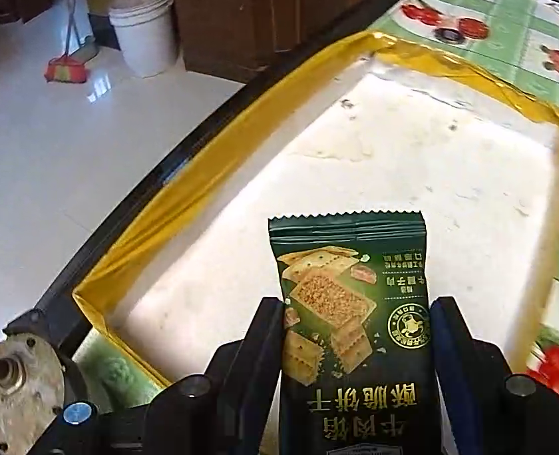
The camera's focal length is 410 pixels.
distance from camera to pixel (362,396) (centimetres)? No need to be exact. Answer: 10 cm
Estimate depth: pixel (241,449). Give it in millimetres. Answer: 75 mm
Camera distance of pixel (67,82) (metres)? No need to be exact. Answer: 1.88 m
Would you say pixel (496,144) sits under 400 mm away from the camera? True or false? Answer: True
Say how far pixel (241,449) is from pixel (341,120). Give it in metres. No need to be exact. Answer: 0.26 m
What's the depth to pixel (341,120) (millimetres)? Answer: 296 mm
